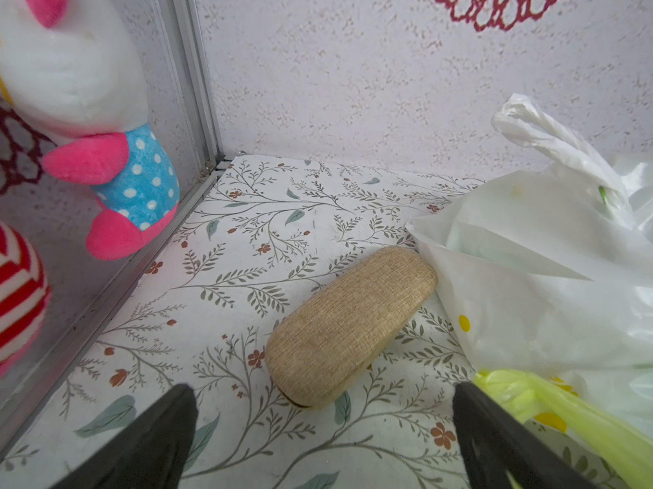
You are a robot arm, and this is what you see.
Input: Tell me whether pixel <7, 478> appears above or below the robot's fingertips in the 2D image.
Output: Below
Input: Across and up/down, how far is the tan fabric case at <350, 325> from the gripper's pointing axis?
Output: Right by 13 mm / down by 41 mm
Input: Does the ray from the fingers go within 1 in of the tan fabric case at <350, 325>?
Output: No
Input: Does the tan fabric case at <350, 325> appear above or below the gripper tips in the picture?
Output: Above
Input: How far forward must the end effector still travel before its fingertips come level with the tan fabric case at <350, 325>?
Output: 76 mm
